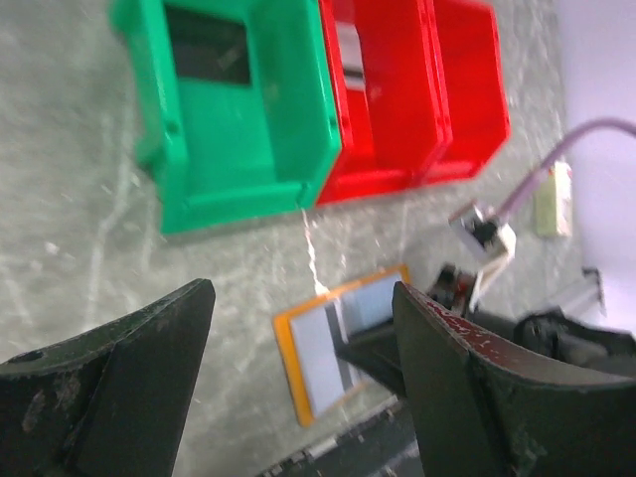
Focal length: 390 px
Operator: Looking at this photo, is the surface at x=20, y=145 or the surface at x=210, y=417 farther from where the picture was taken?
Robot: surface at x=210, y=417
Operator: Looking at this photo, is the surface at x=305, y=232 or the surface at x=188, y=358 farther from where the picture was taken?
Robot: surface at x=305, y=232
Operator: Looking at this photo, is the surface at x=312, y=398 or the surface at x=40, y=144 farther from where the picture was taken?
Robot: surface at x=312, y=398
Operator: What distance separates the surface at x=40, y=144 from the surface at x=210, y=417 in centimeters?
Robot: 22.2
